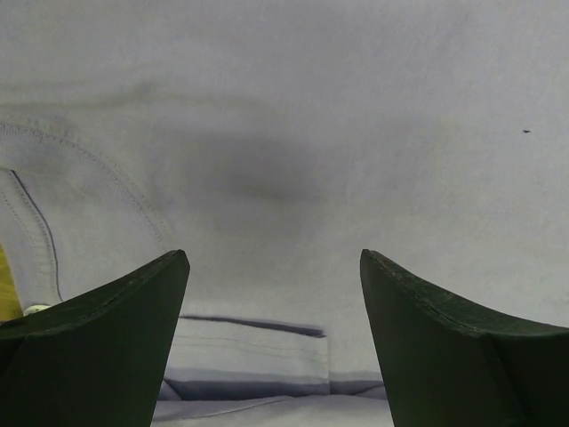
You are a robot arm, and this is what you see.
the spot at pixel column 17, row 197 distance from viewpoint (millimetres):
172
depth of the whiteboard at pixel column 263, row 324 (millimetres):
not visible
